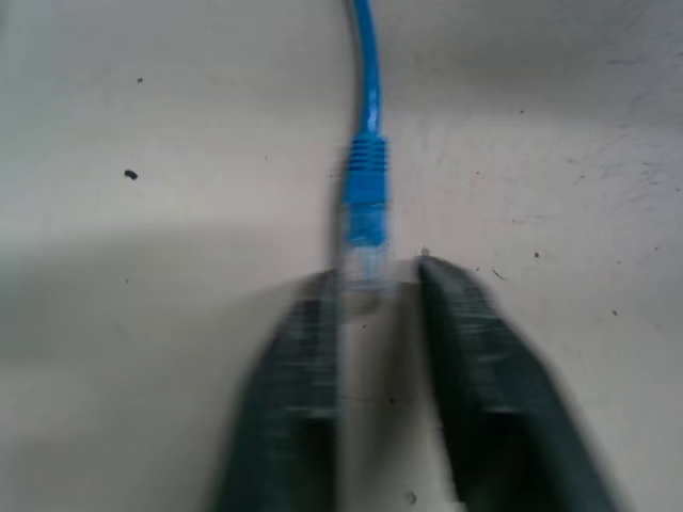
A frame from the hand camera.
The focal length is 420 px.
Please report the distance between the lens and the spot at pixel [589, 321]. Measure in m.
I'd say 0.101 m.
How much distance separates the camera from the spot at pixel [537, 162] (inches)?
About 4.4 in from the camera.
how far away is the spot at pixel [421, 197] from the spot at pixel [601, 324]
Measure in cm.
Around 5.4 cm.
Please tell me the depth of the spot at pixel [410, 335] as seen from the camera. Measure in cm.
I'd estimate 9.7 cm.
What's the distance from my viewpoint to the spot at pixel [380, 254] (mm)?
Depth: 102 mm.
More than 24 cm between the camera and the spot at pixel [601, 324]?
no
